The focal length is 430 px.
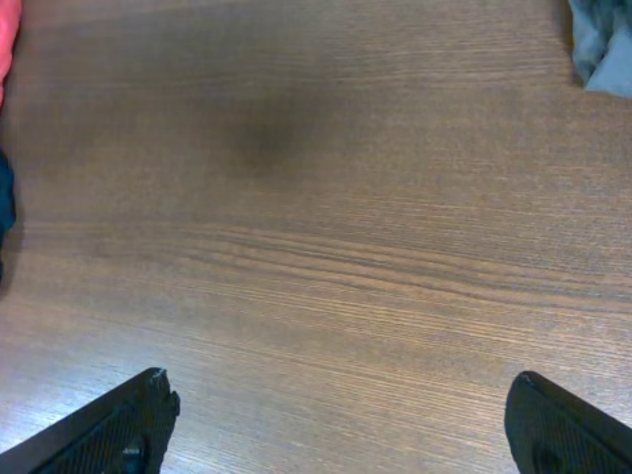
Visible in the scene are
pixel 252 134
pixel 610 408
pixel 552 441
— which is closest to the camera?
pixel 552 441

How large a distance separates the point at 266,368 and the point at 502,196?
9.30 inches

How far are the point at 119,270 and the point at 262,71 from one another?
9.57 inches

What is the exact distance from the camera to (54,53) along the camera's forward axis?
20.87 inches

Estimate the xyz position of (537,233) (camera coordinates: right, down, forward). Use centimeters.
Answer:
(16.4, -0.3, 30.5)

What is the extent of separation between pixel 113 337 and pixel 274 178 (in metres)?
0.222

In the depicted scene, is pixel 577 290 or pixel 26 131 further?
pixel 26 131

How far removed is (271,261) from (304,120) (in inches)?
5.18

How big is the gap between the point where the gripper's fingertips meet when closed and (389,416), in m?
0.254

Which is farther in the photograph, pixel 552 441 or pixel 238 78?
pixel 238 78

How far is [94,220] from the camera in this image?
46.1 centimetres

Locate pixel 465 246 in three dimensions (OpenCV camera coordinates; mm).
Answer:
(115, 7, 322)

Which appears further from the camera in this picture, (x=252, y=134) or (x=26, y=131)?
(x=26, y=131)

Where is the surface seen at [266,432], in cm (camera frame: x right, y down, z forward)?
(-4.0, 16.1, 35.4)

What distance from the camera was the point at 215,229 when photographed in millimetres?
406

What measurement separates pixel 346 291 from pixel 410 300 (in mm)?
52

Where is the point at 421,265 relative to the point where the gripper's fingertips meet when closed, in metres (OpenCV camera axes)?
(0.078, -0.012, 0.237)

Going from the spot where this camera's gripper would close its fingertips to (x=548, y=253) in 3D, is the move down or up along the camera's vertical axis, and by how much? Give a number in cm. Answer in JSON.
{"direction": "up", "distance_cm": 2.3}

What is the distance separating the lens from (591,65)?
0.295 m

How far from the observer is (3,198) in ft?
1.647

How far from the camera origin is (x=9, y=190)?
0.511m

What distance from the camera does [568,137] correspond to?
12.16 inches

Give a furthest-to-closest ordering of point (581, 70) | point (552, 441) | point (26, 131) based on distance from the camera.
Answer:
point (26, 131)
point (581, 70)
point (552, 441)

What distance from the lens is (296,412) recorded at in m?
0.348

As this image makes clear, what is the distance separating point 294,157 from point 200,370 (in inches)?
8.20

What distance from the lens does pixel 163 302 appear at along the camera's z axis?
16.23 inches

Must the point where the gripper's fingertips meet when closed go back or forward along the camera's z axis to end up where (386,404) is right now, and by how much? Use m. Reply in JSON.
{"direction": "forward", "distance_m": 0.229}
